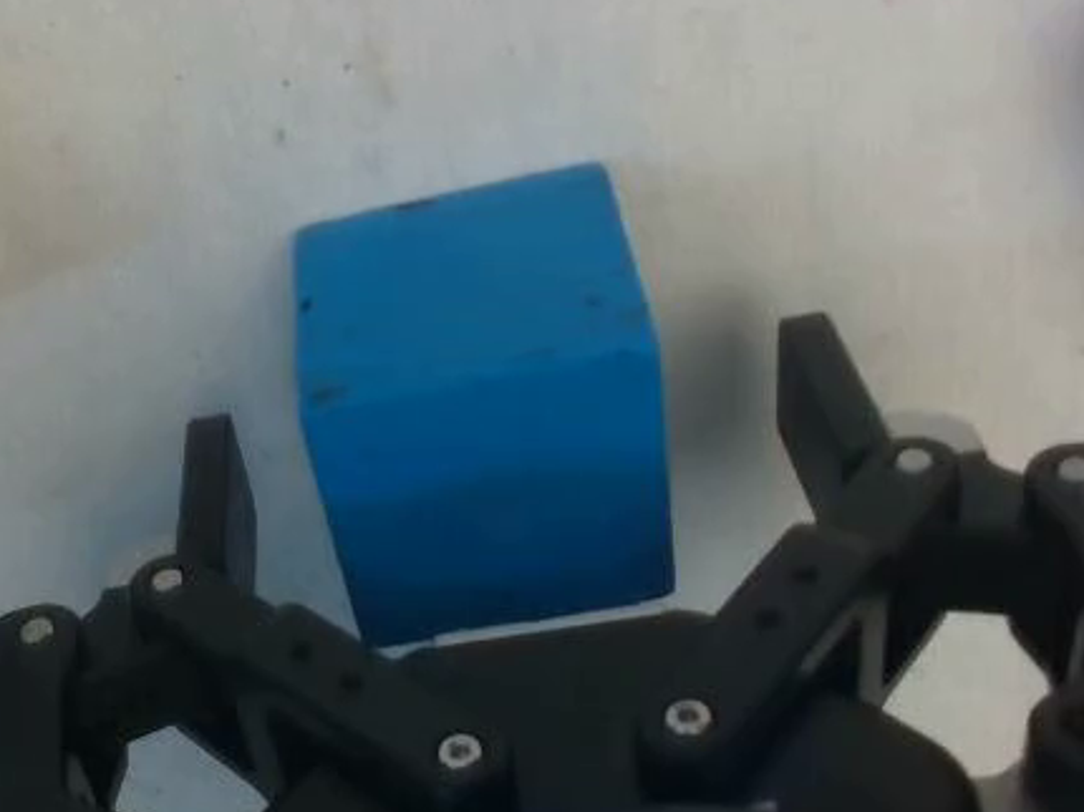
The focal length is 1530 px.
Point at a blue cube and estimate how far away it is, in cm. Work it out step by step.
Position in the image: (477, 351)
Endpoints: (309, 444), (658, 374)
Span in pixels = √((658 − 309)² + (444 − 374)²) = 356 px
Real span ≈ 4.8 cm
Distance from the camera = focal length × real span ÷ span in pixels = 1530 × 4.8 ÷ 356 = 20.6 cm
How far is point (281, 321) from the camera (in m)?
0.257
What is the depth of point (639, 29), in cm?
22.6
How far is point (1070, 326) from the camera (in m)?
0.261
